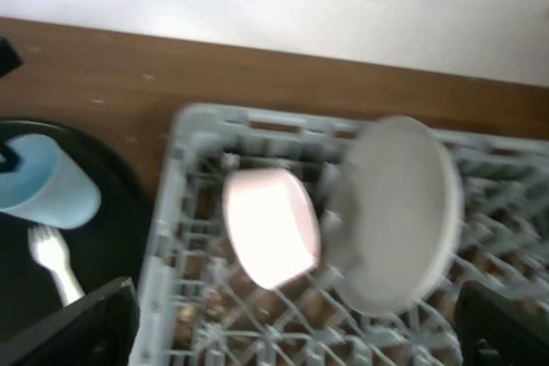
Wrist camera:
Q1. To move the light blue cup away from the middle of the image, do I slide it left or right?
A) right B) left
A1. B

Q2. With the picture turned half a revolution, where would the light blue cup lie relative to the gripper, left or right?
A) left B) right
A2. B

